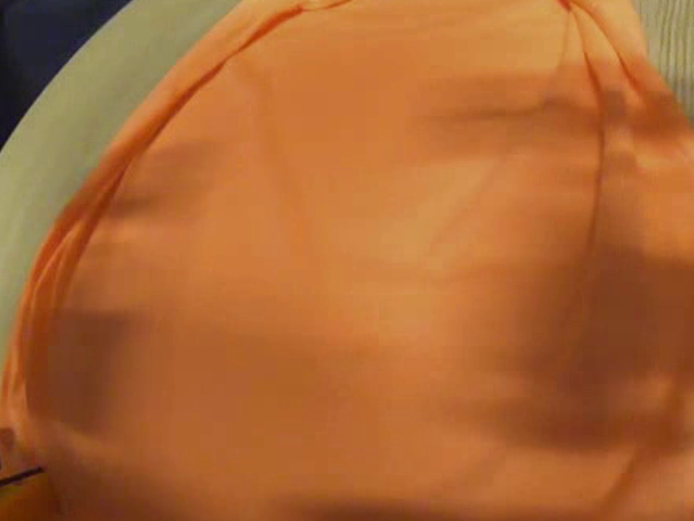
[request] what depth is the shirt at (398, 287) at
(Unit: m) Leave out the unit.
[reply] 0.167
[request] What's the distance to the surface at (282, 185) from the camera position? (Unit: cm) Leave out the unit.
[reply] 20.7
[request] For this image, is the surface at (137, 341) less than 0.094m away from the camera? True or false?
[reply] false
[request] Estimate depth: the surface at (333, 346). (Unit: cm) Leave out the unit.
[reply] 16.7
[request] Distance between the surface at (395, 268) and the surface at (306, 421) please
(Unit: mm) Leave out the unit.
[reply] 63
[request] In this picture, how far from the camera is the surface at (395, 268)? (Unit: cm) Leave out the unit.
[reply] 17.0
